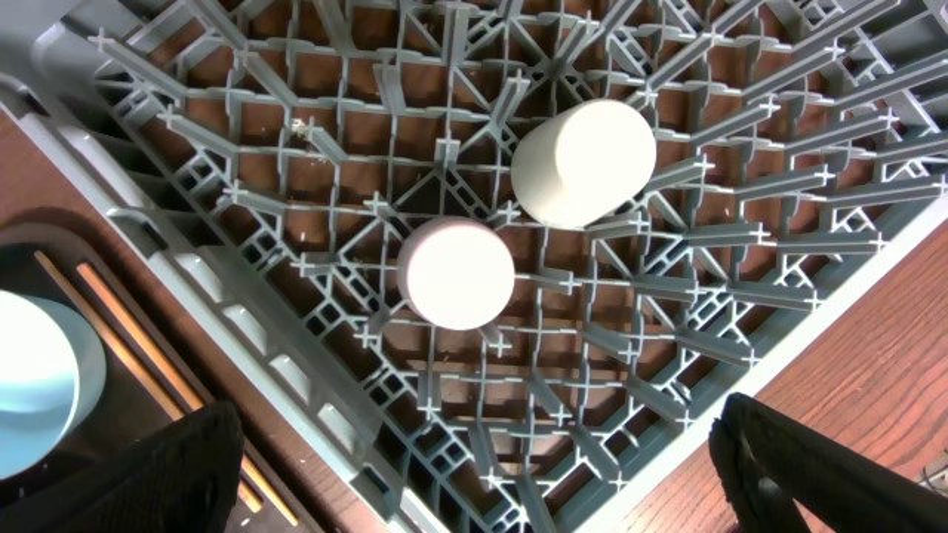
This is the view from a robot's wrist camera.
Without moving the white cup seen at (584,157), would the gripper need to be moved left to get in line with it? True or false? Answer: False
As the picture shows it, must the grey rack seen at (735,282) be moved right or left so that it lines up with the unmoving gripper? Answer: Left
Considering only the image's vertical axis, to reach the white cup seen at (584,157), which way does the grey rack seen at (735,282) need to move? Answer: Up
